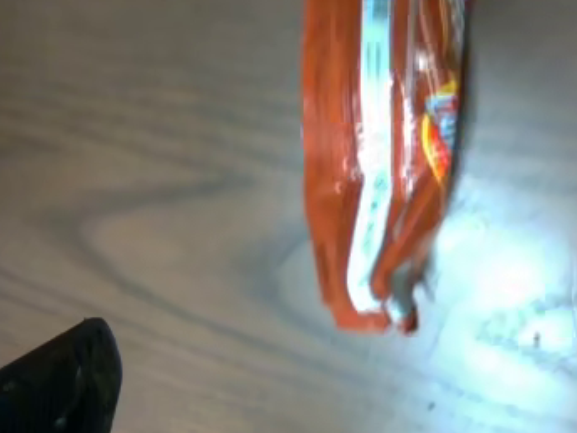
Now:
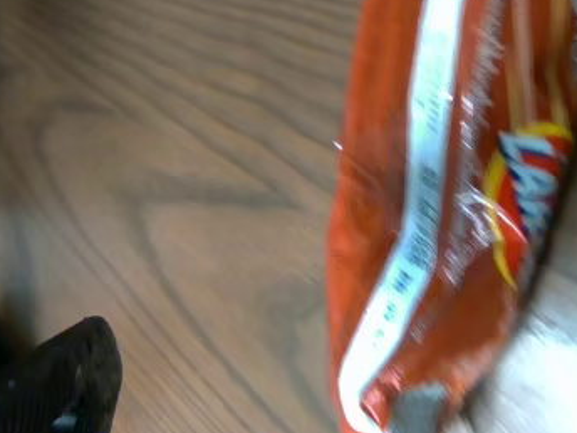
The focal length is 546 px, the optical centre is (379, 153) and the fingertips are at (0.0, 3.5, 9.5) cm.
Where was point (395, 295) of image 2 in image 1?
[371, 214]
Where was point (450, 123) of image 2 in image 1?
[392, 95]
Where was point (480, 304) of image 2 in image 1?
[425, 205]
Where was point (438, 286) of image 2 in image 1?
[400, 200]
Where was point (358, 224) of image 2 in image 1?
[329, 178]
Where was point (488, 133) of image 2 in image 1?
[419, 97]
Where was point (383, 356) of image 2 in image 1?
[374, 255]
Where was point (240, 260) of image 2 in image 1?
[206, 240]
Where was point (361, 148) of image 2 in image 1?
[323, 128]
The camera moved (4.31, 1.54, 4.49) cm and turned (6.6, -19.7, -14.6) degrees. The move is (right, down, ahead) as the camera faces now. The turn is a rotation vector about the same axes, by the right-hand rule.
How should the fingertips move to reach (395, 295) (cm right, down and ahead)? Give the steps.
In image 1: (371, 214)
Lens distortion: small
Corrected for the turn = (371, 214) rotated by (-6.6, 19.7, 14.6) degrees = (540, 304)
Disparity in x = 540 − 395 = 145 px
Pixels from centre = 540 − 379 = 161 px
Depth = (focal length × move right − pixels from centre × move ahead) ÷ disparity = (546 × 4.31 − 161 × 4.49) ÷ 145 = (2353.26 − 722.89) ÷ 145 = 1630.37 ÷ 145 = 11.2 cm
Right of the camera = (x − centre x) × depth ÷ focal length = (395 − 379) × 11.2 ÷ 546 = 0.3 cm
Down from the camera = (y − centre y) × depth ÷ focal length = (295 − 153) × 11.2 ÷ 546 = 2.9 cm
From the fingertips = (right, down, depth) − fingertips = (0.3, 2.9, 11.2) − (0.0, 3.5, 9.5) = (0.3, -0.6, 1.7) cm
Between the fingers? no
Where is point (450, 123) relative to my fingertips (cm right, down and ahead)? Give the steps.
In image 1: (392, 95)
Lens distortion: small
Corrected for the turn = (392, 95) rotated by (-6.6, 19.7, 14.6) degrees = (594, 187)
Disparity in x = 594 − 450 = 144 px
Pixels from centre = 594 − 379 = 215 px
Depth = (focal length × move right − pixels from centre × move ahead) ÷ disparity = (546 × 4.31 − 215 × 4.49) ÷ 144 = (2353.26 − 965.35) ÷ 144 = 1387.91 ÷ 144 = 9.6 cm
Right of the camera = (x − centre x) × depth ÷ focal length = (450 − 379) × 9.6 ÷ 546 = 1.2 cm
Down from the camera = (y − centre y) × depth ÷ focal length = (123 − 153) × 9.6 ÷ 546 = -0.5 cm
From the fingertips = (right, down, depth) − fingertips = (1.2, -0.5, 9.6) − (0.0, 3.5, 9.5) = (1.2, -4.0, 0.1) cm
Between the fingers? no
